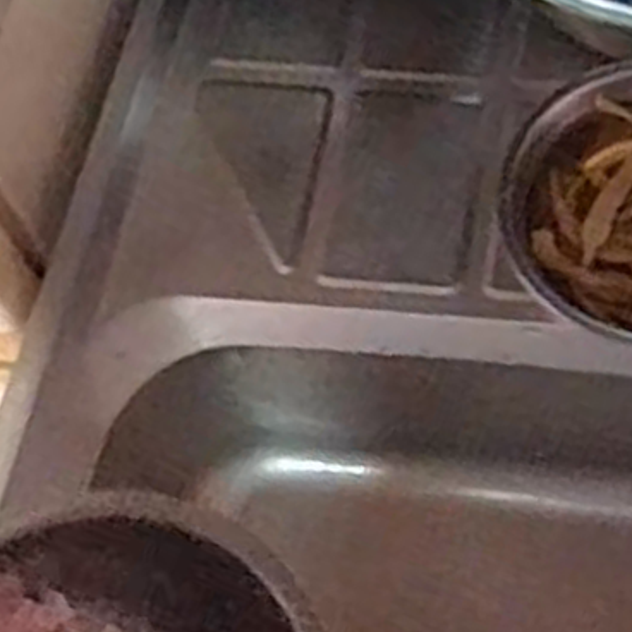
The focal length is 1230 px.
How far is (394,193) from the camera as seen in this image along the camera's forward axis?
753 millimetres

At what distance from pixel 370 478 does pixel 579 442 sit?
0.14m

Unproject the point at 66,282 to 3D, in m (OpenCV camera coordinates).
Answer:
(-0.146, -0.020, 0.751)

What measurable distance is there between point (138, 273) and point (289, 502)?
19.0cm

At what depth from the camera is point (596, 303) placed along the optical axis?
2.194 feet

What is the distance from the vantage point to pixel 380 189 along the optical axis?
75.6cm

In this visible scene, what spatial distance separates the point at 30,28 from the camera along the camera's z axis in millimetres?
753

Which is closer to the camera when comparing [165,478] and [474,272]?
[474,272]

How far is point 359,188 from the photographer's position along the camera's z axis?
2.493 ft

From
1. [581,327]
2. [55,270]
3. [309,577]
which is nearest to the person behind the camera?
[581,327]

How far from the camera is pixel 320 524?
2.723 feet

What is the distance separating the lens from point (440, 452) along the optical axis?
2.680 ft

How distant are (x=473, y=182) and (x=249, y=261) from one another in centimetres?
14.3

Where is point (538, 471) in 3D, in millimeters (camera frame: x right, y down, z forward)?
(146, 102, 801)

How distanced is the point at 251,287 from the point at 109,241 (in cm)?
9.6

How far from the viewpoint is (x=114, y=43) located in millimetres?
829

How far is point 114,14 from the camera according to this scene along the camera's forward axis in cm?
83.3

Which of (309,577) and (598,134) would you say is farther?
(309,577)

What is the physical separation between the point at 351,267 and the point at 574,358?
14.2cm

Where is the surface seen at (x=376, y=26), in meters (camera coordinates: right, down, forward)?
(0.041, -0.196, 0.829)

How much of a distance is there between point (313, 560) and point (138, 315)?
0.21m

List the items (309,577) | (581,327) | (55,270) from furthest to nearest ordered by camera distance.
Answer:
1. (309,577)
2. (55,270)
3. (581,327)

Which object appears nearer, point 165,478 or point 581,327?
point 581,327
